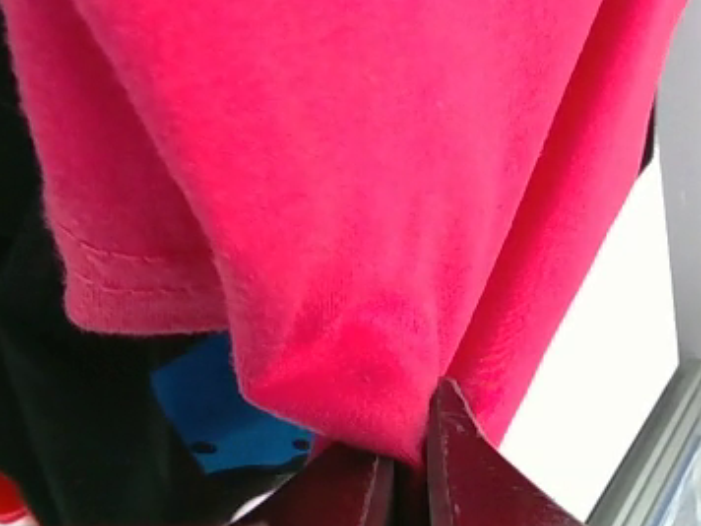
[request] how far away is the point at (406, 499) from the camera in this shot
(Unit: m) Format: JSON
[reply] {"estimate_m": 0.108}
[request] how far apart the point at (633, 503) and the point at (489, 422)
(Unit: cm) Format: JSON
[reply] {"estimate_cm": 45.8}
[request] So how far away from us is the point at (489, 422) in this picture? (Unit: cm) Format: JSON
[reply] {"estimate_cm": 16.7}
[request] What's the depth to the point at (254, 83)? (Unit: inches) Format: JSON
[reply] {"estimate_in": 3.9}
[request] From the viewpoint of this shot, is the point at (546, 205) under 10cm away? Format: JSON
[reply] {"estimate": false}
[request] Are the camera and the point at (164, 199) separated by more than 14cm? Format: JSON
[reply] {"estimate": false}
